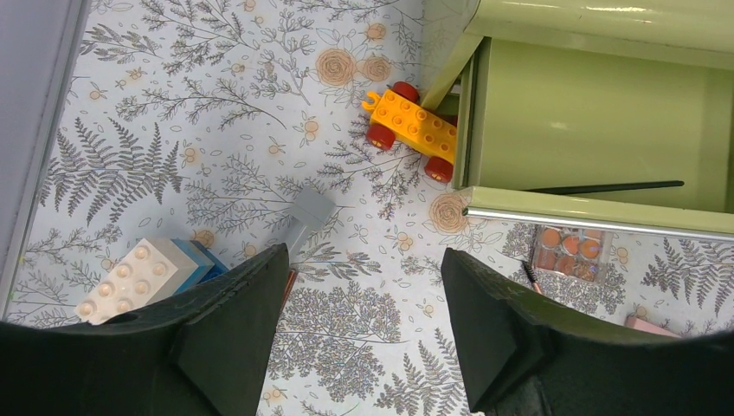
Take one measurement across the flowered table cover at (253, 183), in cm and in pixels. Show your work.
Real size: about 45.4 cm
Edges: (59, 129), (520, 259)
Apparent size = sqrt((520 - 59)^2 + (259 - 129)^2) = 479 px
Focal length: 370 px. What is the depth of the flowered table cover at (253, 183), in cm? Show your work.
Depth = focal length * real size / apparent size = 370 * 45.4 / 479 = 35.1 cm
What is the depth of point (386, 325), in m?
0.345
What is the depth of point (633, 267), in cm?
36.7
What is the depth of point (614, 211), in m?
0.233
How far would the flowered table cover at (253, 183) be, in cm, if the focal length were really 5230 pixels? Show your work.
Depth = focal length * real size / apparent size = 5230 * 45.4 / 479 = 495.7 cm
